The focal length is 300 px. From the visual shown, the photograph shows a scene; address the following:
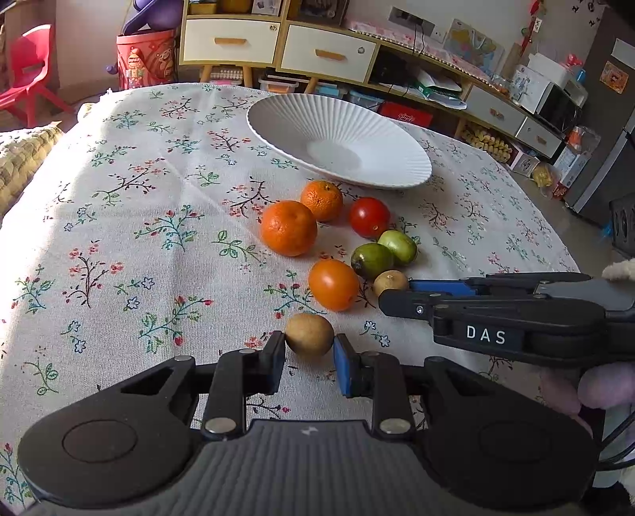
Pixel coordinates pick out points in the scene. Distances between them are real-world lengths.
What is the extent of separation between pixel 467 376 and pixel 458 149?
54.6cm

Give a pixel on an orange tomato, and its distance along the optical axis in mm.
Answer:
[333, 284], 186 mm

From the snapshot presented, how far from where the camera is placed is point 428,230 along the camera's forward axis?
0.28m

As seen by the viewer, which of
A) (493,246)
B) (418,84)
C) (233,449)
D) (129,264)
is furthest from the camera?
(418,84)

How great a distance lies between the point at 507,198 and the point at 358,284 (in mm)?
403

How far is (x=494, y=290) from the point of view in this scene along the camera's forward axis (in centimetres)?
17.1

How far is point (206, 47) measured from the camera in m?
0.83

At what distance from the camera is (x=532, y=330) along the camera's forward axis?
87 millimetres

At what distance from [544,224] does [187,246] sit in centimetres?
55.8

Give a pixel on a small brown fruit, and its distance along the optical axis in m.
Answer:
(308,333), 0.147 m

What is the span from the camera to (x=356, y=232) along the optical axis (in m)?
0.25

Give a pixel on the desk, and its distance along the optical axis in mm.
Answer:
(118, 167), 236 mm

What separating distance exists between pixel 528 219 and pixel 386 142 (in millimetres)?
281

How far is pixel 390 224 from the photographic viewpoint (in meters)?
0.27

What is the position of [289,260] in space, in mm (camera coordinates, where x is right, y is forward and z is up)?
(-14, 218, 9)

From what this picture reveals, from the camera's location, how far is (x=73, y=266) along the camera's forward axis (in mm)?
166

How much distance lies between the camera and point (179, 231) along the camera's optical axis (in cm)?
21.0

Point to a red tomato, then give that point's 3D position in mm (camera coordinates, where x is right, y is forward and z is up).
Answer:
(368,216), at (49, 237, 45)

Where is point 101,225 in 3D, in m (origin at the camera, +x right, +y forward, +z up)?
(-0.167, 0.193, 0.037)

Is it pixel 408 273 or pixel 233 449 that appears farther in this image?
pixel 408 273

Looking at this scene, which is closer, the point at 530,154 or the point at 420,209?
the point at 420,209
